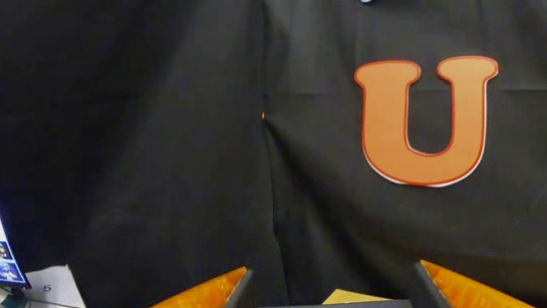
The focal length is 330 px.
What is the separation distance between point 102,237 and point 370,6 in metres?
0.95

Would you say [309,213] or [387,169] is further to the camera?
[309,213]

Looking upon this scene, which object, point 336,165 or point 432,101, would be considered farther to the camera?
point 336,165

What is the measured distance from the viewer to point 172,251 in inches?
31.27

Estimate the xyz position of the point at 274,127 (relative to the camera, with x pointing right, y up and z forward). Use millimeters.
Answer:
(2, 79, 825)

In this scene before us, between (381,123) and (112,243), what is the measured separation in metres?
0.77

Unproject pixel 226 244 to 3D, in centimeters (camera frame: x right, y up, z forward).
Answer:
(-13.5, -28.1, 83.5)

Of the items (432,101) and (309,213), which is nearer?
(432,101)

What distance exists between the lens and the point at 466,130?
0.52m

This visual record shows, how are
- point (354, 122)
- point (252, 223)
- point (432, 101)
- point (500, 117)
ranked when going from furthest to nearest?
point (252, 223)
point (354, 122)
point (432, 101)
point (500, 117)

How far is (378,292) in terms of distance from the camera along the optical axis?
2.222ft

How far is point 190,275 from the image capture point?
80.7 cm

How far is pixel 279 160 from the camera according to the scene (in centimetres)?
84.2

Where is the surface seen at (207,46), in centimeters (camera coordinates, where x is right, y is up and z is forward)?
(-18.0, 31.0, 76.9)

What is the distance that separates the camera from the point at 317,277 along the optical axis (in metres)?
0.79

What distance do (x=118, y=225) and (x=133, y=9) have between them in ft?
2.01

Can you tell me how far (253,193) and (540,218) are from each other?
0.69 metres

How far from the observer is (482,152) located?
19.50 inches

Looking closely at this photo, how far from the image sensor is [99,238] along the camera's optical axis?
735 mm

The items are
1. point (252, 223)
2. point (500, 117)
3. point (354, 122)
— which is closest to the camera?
point (500, 117)

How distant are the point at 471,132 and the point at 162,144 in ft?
2.30

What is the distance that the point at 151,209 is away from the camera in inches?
30.57

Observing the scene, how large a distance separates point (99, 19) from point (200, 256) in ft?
2.39
